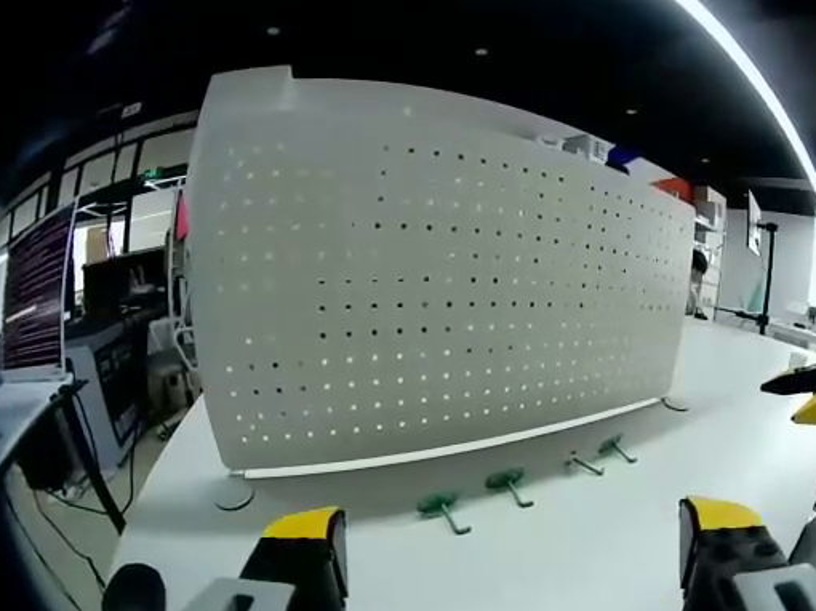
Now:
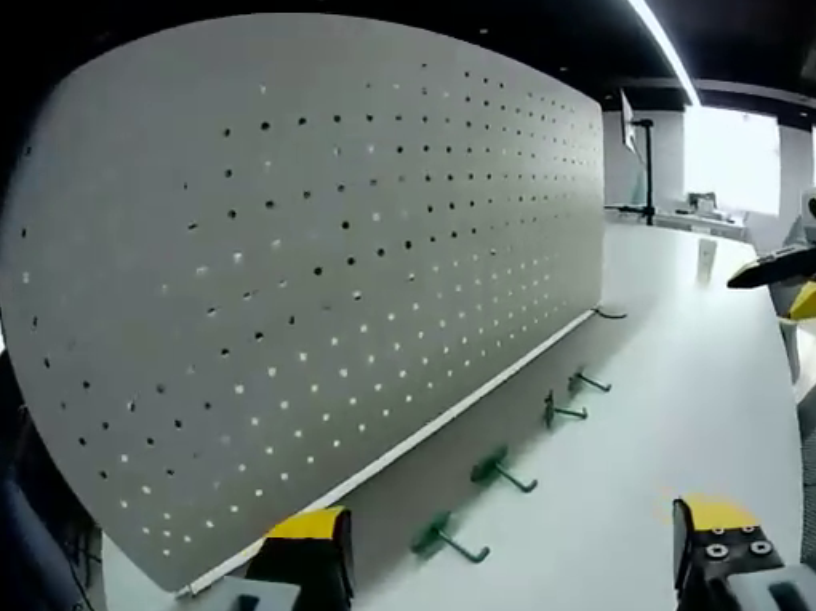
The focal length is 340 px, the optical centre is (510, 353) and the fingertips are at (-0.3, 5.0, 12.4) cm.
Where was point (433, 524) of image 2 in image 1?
[440, 498]
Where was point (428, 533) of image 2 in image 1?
[433, 503]
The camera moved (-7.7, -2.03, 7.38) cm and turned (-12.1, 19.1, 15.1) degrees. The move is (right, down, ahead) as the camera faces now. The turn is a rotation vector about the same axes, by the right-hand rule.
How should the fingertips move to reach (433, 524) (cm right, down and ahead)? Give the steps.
Match in image 1: (440, 498)
Lens distortion: too large to triangulate
Depth ≈ 21.2 cm
Right of the camera ≈ -5.4 cm
Down from the camera ≈ 12.0 cm
Offset = (right, down, depth) − fingertips = (-5.4, 12.0, 21.2) − (-0.3, 5.0, 12.4) = (-5.1, 7.0, 8.8) cm
Between the fingers? no
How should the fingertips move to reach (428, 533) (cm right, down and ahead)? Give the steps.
Match in image 1: (433, 503)
Lens distortion: too large to triangulate
Depth ≈ 20.8 cm
Right of the camera ≈ -5.7 cm
Down from the camera ≈ 12.6 cm
Offset = (right, down, depth) − fingertips = (-5.7, 12.6, 20.8) − (-0.3, 5.0, 12.4) = (-5.4, 7.6, 8.4) cm
Between the fingers? no
